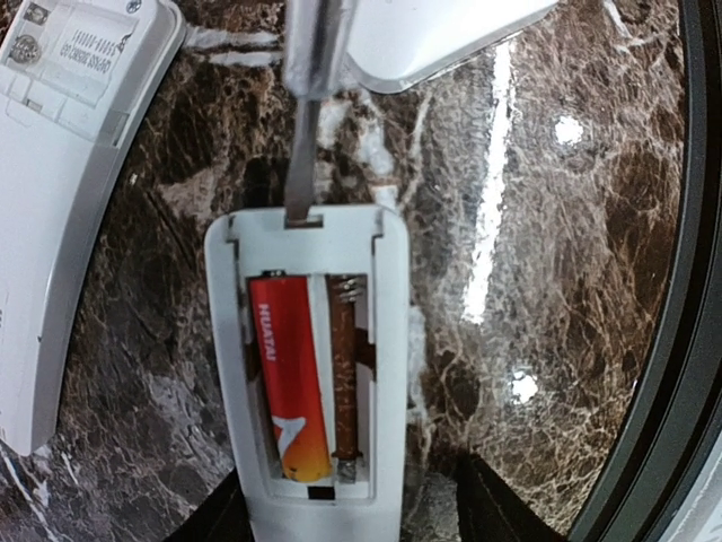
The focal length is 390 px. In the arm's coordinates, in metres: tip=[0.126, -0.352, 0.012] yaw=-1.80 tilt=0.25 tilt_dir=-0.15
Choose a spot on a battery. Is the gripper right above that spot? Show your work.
Battery: pixel (279, 298)
Where the gripper would land: (360, 477)
Error right in the image ≈ -0.012 m
Error up in the image ≈ 0.054 m
Image right, in the arm's axes = (cos(yaw), sin(yaw)) = (cos(-1.80), sin(-1.80)) = (-0.227, -0.974)
Image up, in the arm's axes = (-sin(yaw), cos(yaw)) = (0.974, -0.227)
Move = error right × image right + error up × image up = -0.012 × (-0.227, -0.974) + 0.054 × (0.974, -0.227) = (0.055, -0.001) m
New position = tip + move = (0.126, -0.352) + (0.055, -0.001) = (0.181, -0.353) m
Distance to move = √(0.055² + (-0.001)²) = 0.055 m
Lined up (within 0.02 m)? 0.055 ≥ 0.02, so no
